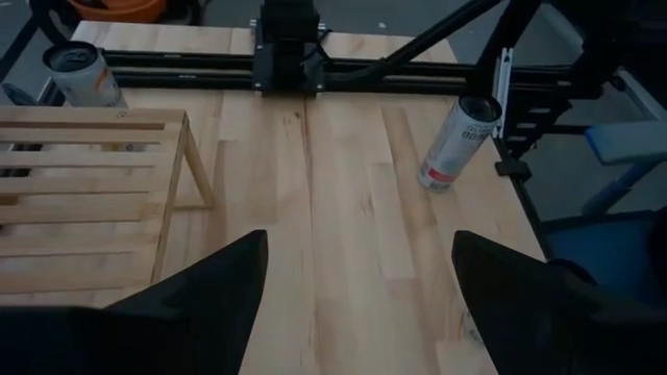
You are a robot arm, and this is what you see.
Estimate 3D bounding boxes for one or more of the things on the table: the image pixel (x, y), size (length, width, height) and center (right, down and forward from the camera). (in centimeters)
1. white aluminum can: [471, 120]; [5.8, 4.5, 15.5]; [16.4, -4.6, 46.5] cm

